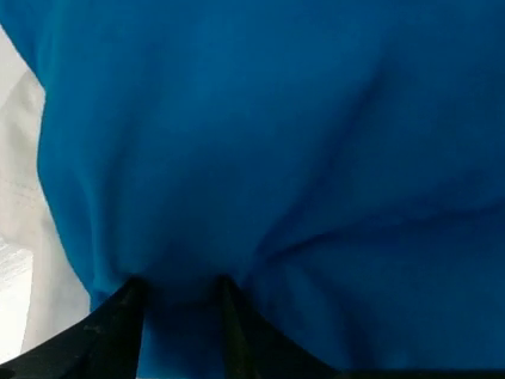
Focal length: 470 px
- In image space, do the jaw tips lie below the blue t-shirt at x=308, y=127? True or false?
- True.
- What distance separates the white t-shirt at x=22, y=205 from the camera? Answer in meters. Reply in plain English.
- Its depth is about 0.179 m.
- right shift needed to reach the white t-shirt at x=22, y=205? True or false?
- False.
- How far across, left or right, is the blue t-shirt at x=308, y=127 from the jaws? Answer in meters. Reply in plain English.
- 0.034 m right or so.
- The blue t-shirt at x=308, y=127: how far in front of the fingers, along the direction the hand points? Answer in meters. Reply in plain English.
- 0.017 m more.
